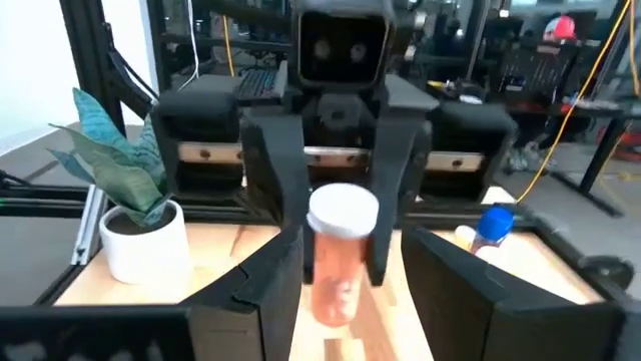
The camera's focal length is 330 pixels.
### Which direction, left or right, must x grow across the image so that the white cap at 344,205 gets a smaller x than the blue-capped bottle at 495,225?
right

### Suppose a cable pulls the white cap at 344,205 and the blue-capped bottle at 495,225 toward the lens at the same speed. Does the blue-capped bottle at 495,225 arrive first?
no

### To move the view from the blue-capped bottle at 495,225 over to the white cap at 344,205, should the frame pan right or left?
left

